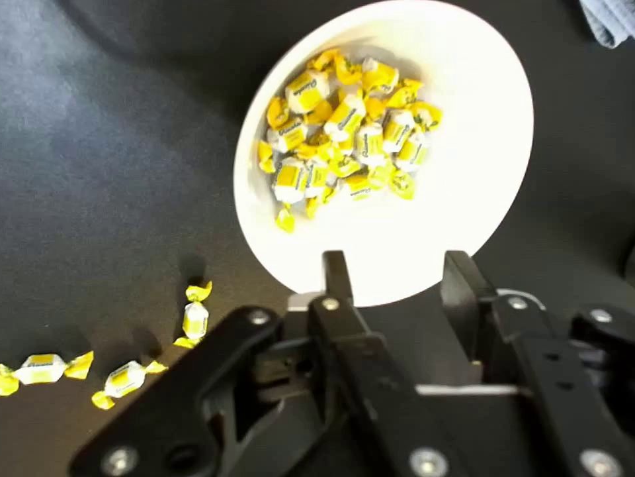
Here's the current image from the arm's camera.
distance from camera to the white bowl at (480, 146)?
28.3 centimeters

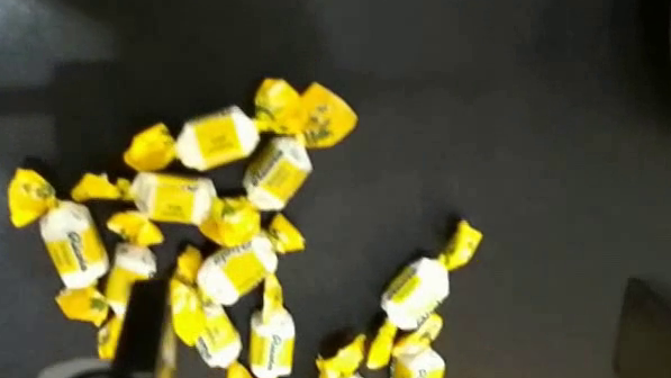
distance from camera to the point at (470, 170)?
29.8 centimeters

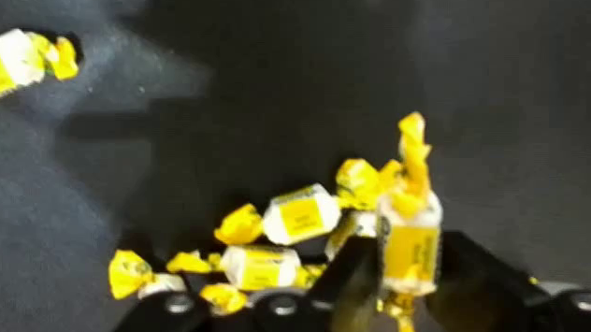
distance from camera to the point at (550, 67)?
23.8 centimeters

